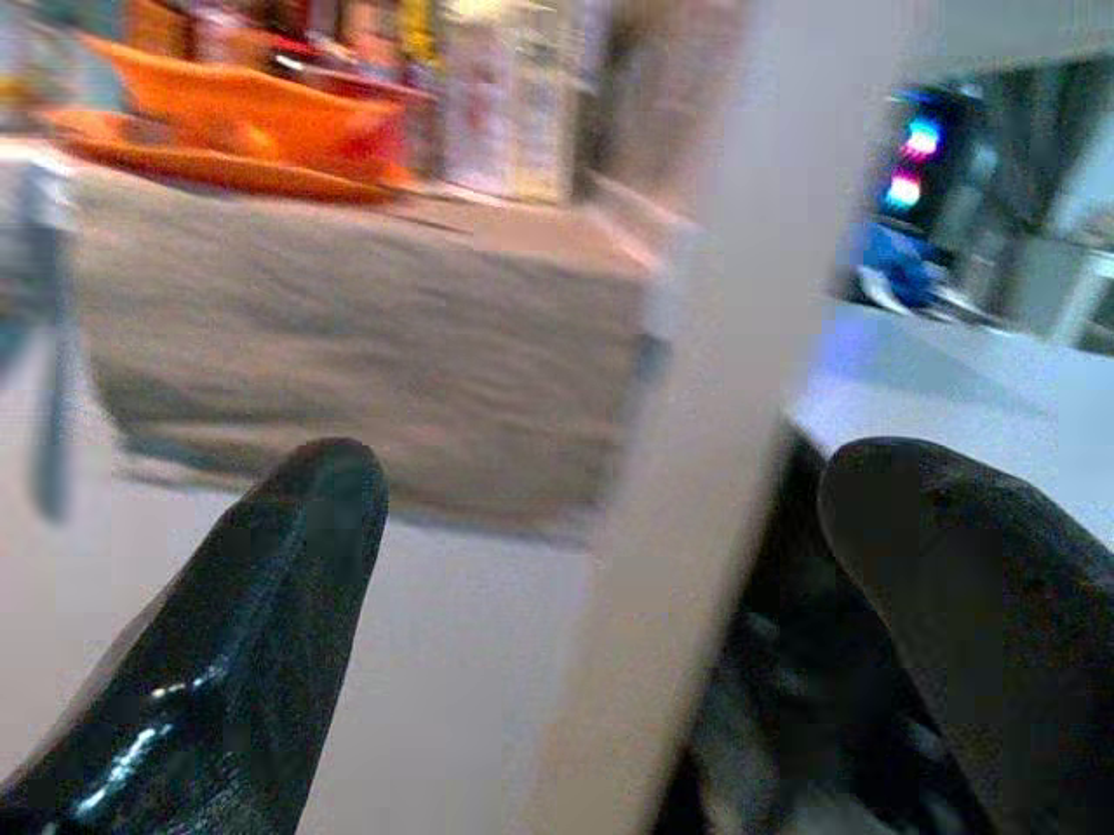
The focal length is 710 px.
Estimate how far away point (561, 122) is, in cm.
72.1
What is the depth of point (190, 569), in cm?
6.6
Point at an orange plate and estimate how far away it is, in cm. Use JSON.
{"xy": [284, 178], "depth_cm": 41.0}
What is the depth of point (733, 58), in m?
0.391
